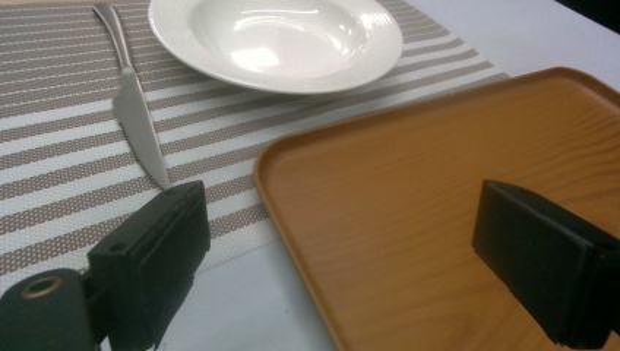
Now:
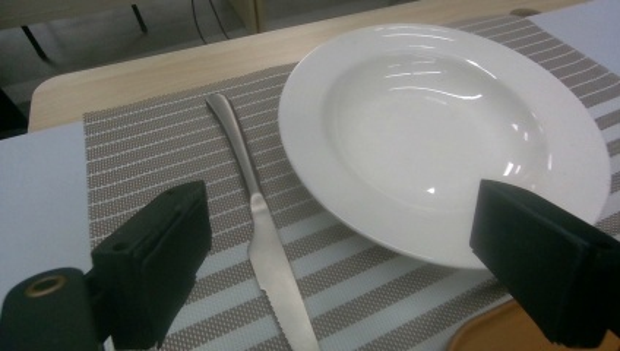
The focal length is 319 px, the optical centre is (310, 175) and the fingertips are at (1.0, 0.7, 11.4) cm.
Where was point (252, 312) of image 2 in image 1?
[105, 139]
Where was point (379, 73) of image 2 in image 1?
out of view
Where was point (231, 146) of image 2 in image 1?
[111, 39]
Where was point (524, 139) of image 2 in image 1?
[348, 34]
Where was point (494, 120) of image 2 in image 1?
[327, 25]
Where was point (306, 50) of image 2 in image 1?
out of view
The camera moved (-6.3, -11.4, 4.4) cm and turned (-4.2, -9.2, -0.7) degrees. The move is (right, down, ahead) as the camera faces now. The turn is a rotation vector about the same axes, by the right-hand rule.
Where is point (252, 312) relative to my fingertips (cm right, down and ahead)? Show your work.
In image 1: (105, 139)
Lens distortion: small
Without the rotation = (105, 139) rotated by (4.2, 9.2, 0.7) degrees = (170, 117)
Parallax in y = 117 - 312 = -195 px
Pixels from centre = 117 - 175 = -58 px
Depth = (focal length × move down - pixels from centre × move ahead) / parallax = (319 × (-11.4) - (-58) × 4.4) / (-195) = (-3636.6 - (-255.2)) / (-195) = -3381.4 / (-195) = 17.3 cm
Right of the camera = (x - centre x) × depth / focal length = (252 - 310) × 17.3 / 319 = -3.1 cm
Down from the camera = (y - centre y) × depth / focal length = (312 - 175) × 17.3 / 319 = 7.4 cm
Offset = (right, down, depth) - fingertips = (-3.1, 7.4, 17.3) - (1.0, 0.7, 11.4) = (-4.1, 6.7, 5.9) cm
If I closed now, would that point be between the fingertips? no
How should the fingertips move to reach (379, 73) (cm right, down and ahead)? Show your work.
In image 1: out of view, so can't triangulate
Estimated depth ≈ 26.0 cm
Right of the camera = (x - centre x) × depth / focal length = (379 - 310) × 26.0 / 319 = 5.6 cm
Down from the camera = (y - centre y) × depth / focal length = (73 - 175) × 26.0 / 319 = -8.3 cm
Offset = (right, down, depth) - fingertips = (5.6, -8.3, 26.0) - (1.0, 0.7, 11.4) = (4.6, -9.0, 14.6) cm
If I closed now, would that point be between the fingertips? no
